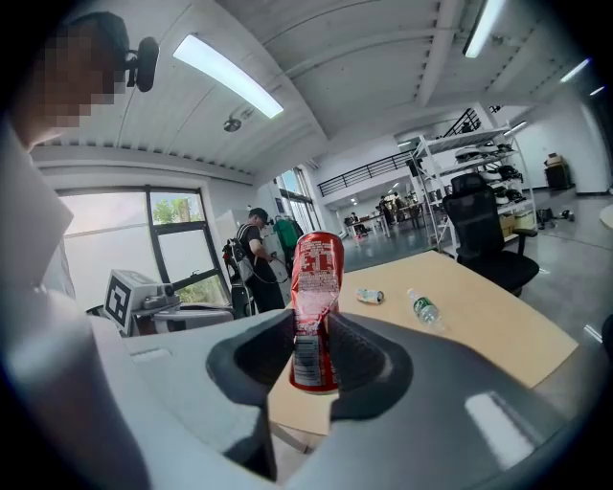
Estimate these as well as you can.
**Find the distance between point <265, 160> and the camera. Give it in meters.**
2.59 metres.

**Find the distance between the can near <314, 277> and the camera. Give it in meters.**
0.11 metres.

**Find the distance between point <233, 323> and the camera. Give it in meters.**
0.07 metres.

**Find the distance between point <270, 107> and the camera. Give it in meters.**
1.13 metres.

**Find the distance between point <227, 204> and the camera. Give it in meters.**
2.32 metres.

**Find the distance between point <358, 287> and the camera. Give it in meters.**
0.81 metres.

